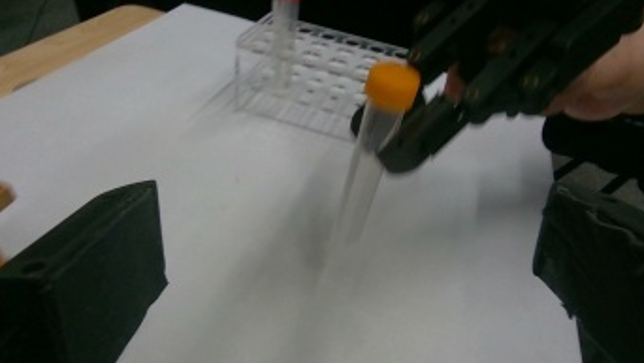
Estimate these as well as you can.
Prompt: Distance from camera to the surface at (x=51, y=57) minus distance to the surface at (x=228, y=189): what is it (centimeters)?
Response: around 14.5 centimetres

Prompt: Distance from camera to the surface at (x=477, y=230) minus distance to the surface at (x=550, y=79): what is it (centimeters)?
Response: around 16.2 centimetres

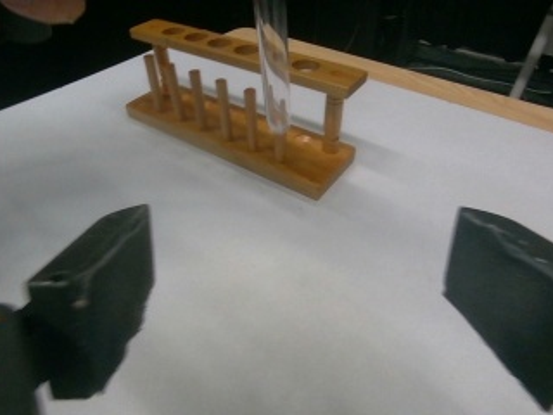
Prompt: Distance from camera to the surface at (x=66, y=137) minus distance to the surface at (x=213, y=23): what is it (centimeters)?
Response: around -102.4 centimetres

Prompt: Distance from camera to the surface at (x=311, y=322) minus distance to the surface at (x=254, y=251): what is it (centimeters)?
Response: around -4.1 centimetres

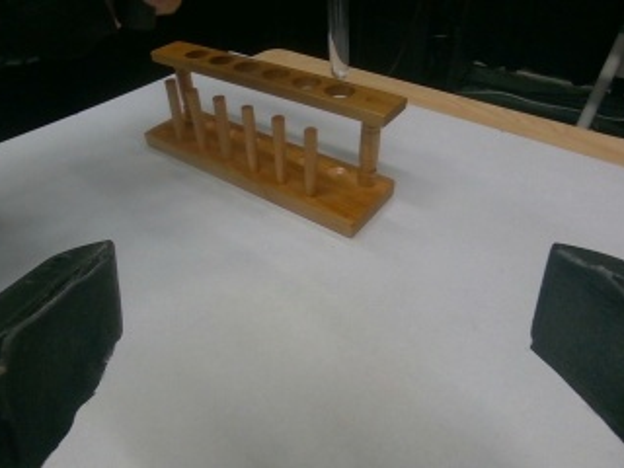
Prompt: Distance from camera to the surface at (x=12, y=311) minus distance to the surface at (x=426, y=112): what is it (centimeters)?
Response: around -41.2 centimetres

